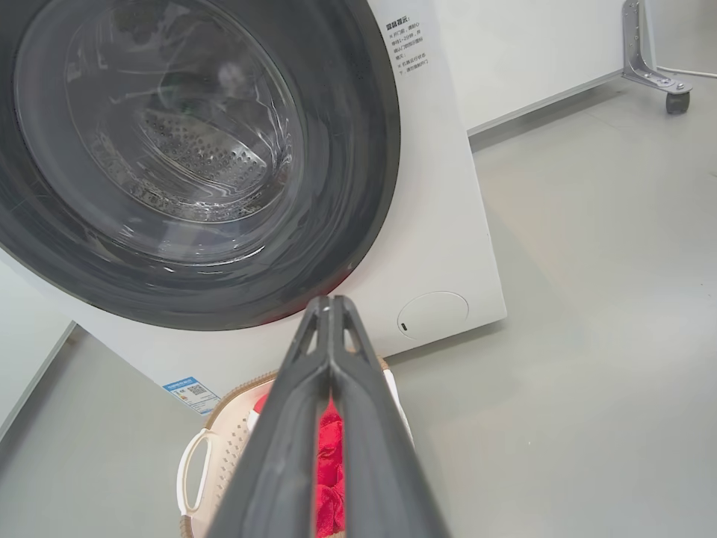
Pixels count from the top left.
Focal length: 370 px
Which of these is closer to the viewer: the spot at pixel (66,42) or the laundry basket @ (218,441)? The spot at pixel (66,42)
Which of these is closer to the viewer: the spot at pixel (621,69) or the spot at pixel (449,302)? The spot at pixel (449,302)
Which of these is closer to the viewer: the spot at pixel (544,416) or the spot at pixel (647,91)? The spot at pixel (544,416)
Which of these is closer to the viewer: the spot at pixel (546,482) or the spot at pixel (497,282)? The spot at pixel (546,482)
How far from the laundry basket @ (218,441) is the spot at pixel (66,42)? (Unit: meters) About 0.501m
